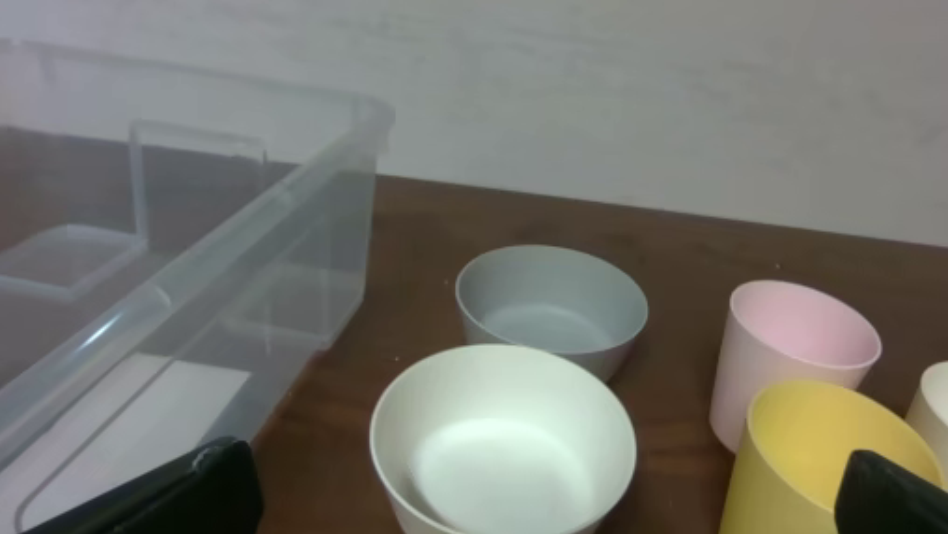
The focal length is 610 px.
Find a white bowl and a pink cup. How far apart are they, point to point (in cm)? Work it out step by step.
White bowl: at (501, 426), depth ~ 31.8 cm
Pink cup: at (799, 335), depth ~ 34.9 cm
Difference in the image plane ~ 17.6 cm
Depth difference = 34.9 - 31.8 = 3.1 cm
Distance = sqrt(difference in the image plane**2 + depth difference**2) = sqrt(17.6**2 + 3.1**2) = 17.9 cm
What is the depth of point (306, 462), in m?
0.297
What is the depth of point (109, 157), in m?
0.410
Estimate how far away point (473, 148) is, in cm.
59.3
